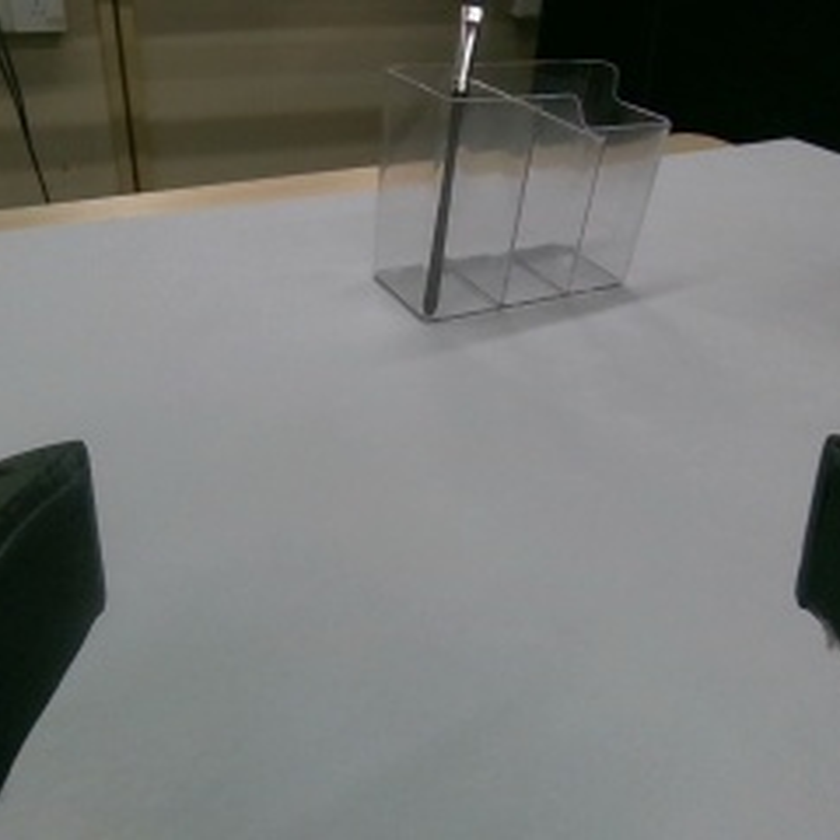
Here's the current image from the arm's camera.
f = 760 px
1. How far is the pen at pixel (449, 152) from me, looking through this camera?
0.309 m
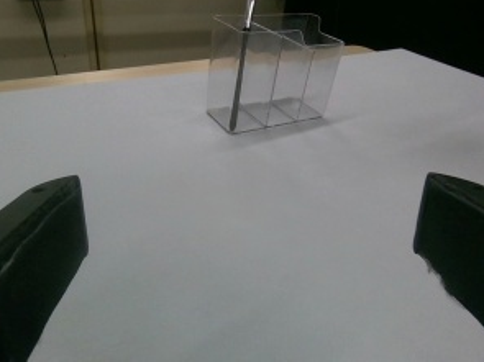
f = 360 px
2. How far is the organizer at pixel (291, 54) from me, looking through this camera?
0.333 m
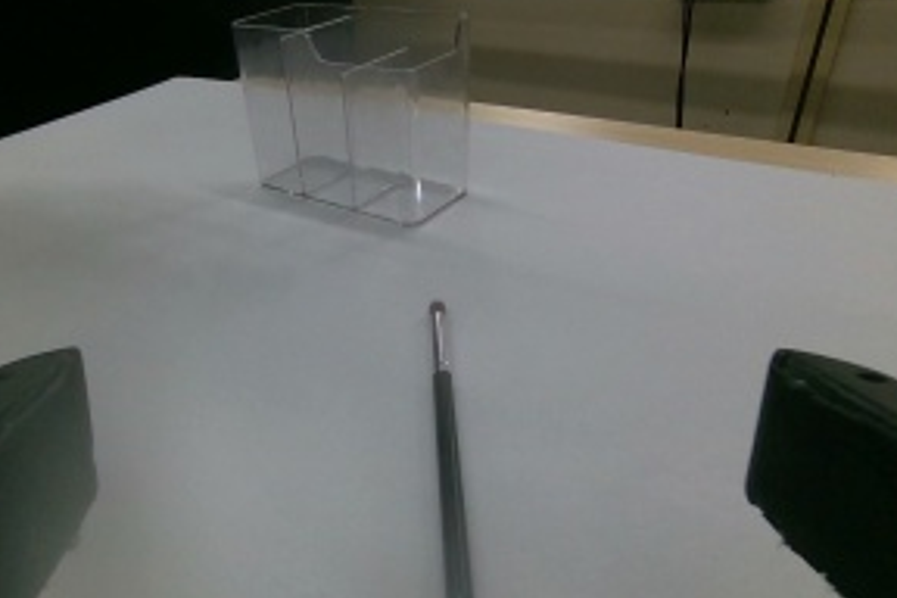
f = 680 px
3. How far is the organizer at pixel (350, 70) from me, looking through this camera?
0.341 m
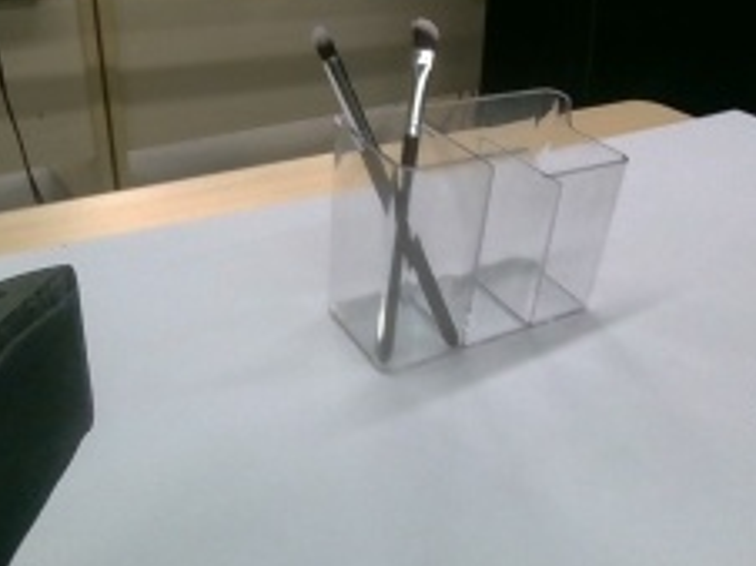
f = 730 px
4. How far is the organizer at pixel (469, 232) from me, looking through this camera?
0.304 m
